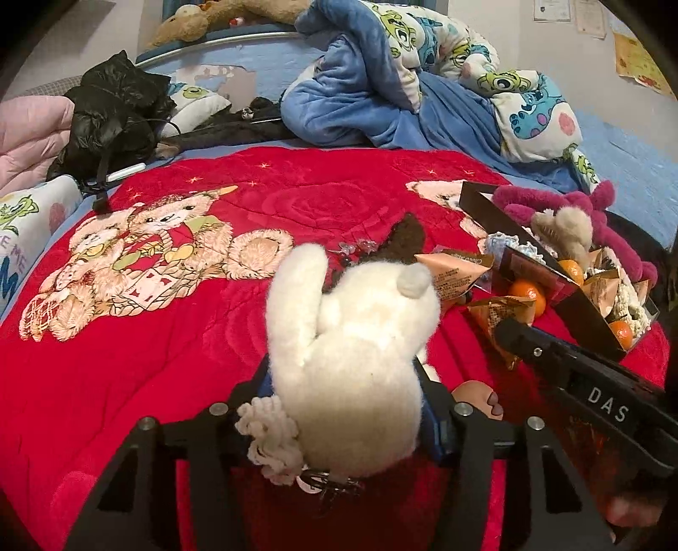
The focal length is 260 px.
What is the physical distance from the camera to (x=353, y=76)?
536mm

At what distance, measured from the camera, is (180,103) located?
2.168 feet

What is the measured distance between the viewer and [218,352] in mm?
146

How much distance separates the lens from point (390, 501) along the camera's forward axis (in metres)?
0.090

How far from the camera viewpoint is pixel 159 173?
0.411m

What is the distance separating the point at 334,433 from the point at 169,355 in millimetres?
129

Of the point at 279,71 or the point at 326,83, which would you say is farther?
the point at 279,71

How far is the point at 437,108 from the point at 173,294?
0.849 m

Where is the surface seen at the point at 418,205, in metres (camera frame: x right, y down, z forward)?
(0.110, -0.118, 0.339)

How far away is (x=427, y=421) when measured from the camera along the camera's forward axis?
0.236ft

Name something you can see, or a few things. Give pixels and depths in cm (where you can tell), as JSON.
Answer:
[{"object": "blue quilt", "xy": [381, 93], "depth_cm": 60.1}, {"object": "black jacket", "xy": [114, 106]}, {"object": "white plush toy", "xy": [356, 364], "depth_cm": 7.6}]

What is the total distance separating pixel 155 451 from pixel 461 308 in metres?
0.205

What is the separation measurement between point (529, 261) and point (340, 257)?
0.161 meters

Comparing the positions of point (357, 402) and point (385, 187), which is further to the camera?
point (385, 187)

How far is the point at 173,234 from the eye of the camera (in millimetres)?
250

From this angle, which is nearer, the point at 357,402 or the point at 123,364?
the point at 357,402

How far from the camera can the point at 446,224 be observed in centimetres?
30.1

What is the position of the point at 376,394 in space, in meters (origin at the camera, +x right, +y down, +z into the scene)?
(0.010, 0.030, 0.070)
